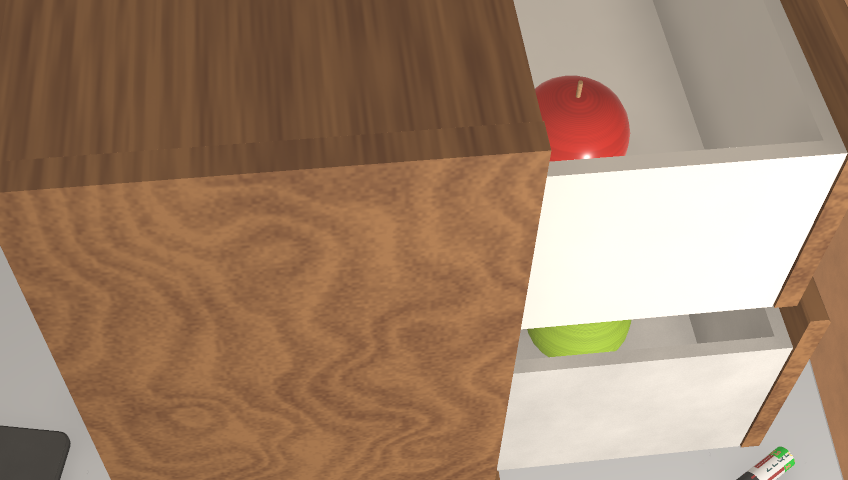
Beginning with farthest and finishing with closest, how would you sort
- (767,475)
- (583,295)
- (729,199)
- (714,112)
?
(767,475) > (714,112) > (583,295) > (729,199)

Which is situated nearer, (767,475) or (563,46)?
(563,46)

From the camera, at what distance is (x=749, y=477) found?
2.889 ft

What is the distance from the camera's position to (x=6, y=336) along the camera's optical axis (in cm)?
96.1

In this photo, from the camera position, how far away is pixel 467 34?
1.507 feet

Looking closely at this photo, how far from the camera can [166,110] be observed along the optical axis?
1.415 ft

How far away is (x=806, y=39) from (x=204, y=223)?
283 mm

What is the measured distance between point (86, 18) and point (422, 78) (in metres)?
0.139

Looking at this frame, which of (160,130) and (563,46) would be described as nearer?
(160,130)

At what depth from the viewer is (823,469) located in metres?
0.905

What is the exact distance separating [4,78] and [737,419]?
1.515 feet

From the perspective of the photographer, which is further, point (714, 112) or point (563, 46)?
point (563, 46)

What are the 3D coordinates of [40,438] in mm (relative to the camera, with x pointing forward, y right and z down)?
(897, -303, 157)

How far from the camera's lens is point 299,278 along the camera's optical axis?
0.470 meters

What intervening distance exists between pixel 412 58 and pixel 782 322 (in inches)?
11.64

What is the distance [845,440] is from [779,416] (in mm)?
451

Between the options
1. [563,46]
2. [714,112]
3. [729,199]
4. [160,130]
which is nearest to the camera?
[160,130]

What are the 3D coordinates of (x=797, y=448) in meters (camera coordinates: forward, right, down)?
(0.916, 0.301, 0.168)

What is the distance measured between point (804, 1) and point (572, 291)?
0.558 feet

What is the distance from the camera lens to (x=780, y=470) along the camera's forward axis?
88.7cm

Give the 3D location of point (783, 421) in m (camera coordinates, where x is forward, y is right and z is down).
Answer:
(0.930, 0.294, 0.148)

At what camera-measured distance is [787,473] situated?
0.903 meters

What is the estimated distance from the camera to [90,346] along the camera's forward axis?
0.493 m
